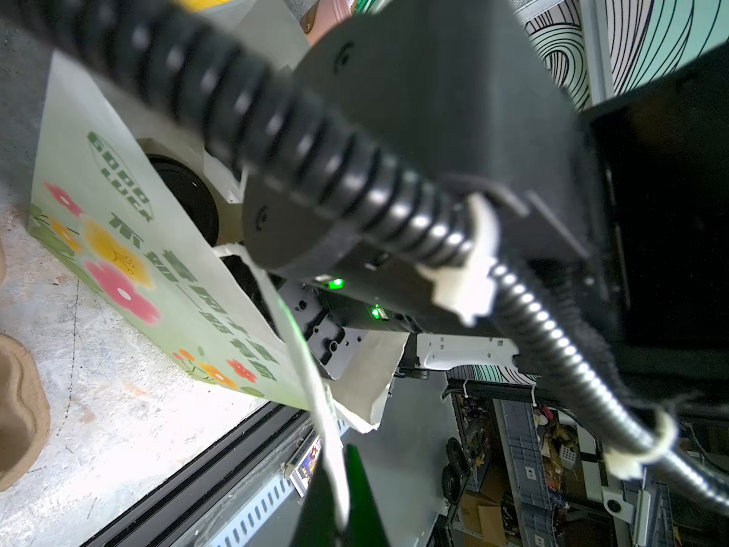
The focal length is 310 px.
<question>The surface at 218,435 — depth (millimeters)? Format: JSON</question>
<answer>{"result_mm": 356}</answer>
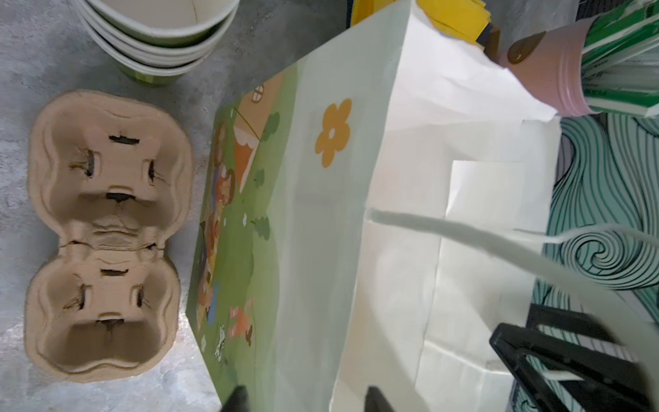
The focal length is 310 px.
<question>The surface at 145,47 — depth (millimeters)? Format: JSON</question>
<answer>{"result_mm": 156}</answer>
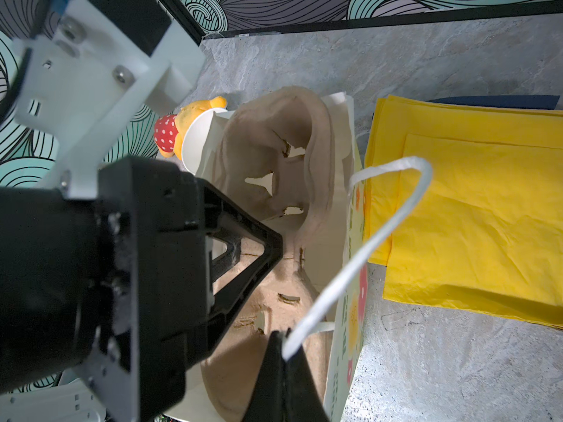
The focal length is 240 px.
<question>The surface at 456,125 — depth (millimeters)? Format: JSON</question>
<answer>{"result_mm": 290}</answer>
